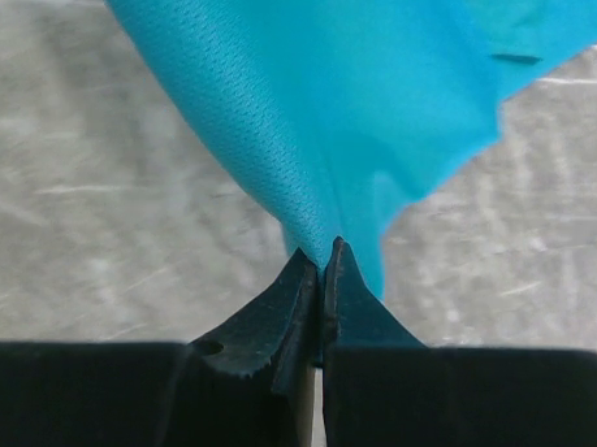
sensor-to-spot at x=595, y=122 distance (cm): 28
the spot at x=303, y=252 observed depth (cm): 13
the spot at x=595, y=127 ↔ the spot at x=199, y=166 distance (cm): 22
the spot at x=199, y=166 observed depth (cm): 23
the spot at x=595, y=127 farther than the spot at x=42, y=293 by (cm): 5
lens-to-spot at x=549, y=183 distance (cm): 28
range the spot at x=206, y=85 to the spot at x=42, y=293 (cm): 15
